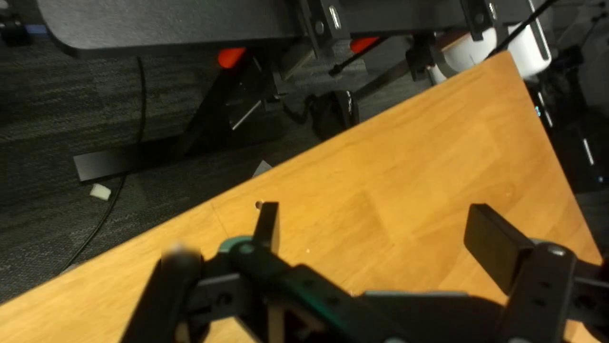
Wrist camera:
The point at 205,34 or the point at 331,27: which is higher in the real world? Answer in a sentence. The point at 331,27 is higher.
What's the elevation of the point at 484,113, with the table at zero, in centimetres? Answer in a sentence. It's 0.0 cm up.
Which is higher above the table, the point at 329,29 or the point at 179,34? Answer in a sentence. It's the point at 329,29.
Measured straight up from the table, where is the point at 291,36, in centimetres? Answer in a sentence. It's 7.3 cm up.
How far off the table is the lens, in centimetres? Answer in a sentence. The camera is at 31.1 cm.
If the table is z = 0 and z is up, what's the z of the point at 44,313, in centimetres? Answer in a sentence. Its height is 0.0 cm.
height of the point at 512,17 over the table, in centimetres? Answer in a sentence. It's 7.6 cm up.
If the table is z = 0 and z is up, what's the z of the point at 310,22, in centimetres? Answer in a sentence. Its height is 10.0 cm.
